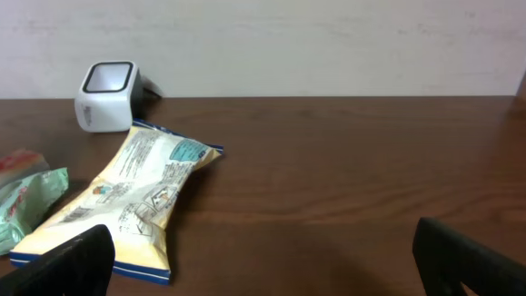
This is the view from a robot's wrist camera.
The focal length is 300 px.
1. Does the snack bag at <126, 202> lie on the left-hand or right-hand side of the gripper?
Left!
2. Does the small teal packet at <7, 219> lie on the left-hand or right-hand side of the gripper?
Left!
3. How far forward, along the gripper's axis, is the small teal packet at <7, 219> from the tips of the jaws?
Around 14.5 cm to go.
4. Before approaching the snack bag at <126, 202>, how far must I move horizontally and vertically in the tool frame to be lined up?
The sideways and vertical offset from the gripper's axis to the snack bag at <126, 202> is 12.9 cm to the left and 10.1 cm down.
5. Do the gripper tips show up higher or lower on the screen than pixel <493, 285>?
In the image, the gripper tips appear higher than pixel <493, 285>.
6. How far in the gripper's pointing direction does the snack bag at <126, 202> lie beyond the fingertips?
That'd be 16.3 cm.
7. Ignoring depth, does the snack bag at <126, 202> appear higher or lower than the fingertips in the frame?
In the frame, the snack bag at <126, 202> appears higher than the fingertips.
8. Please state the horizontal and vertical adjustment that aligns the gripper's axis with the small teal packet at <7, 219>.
Move the gripper 23.6 cm to the left and 10.8 cm down.
